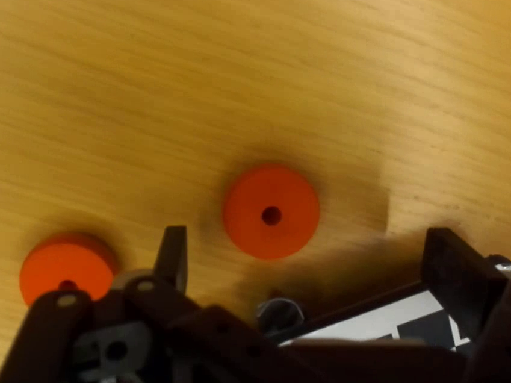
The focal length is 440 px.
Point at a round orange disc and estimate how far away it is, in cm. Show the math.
Pixel: (70, 262)
Edge pixels: (21, 271), (114, 263)
Apparent span = √((114 - 21)² + (271 - 263)²) = 93 px
True span ≈ 3.3 cm
Depth = focal length × true span / apparent span = 440 × 3.3 / 93 = 15.6 cm
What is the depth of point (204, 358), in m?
0.09
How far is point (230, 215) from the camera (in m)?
0.16
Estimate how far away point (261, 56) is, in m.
0.16
